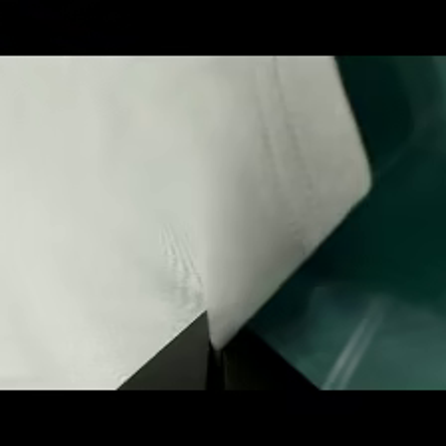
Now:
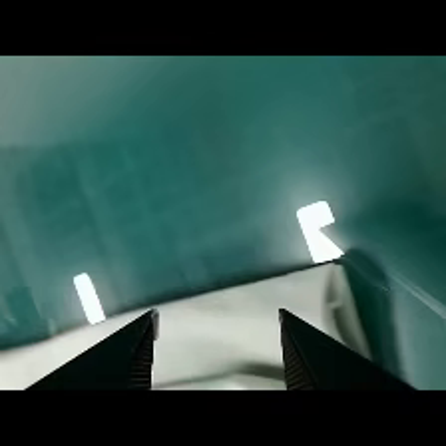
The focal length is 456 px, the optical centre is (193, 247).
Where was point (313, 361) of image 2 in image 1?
on the gripper
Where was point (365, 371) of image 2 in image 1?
on the gripper
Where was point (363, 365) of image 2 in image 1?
on the gripper
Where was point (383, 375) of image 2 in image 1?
on the gripper
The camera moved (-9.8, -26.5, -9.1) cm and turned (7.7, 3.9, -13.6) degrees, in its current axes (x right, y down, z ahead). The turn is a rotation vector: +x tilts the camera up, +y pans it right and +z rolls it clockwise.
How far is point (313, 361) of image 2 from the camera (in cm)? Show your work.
In image 1: it moves with the camera, so can't triangulate
Estimated depth ≈ 14.6 cm
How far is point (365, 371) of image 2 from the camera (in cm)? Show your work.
In image 1: it moves with the camera, so can't triangulate
Estimated depth ≈ 13.4 cm
